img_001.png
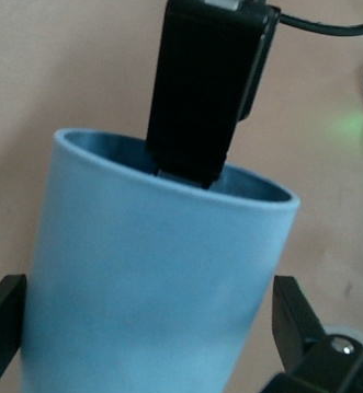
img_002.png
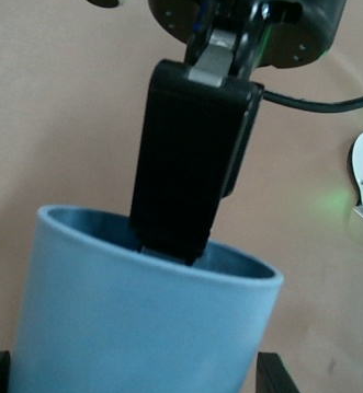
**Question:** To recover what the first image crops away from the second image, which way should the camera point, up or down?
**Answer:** Up.

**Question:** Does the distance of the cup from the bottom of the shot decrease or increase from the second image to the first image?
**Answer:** Increase.

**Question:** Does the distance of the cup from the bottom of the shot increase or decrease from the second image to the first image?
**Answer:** Increase.

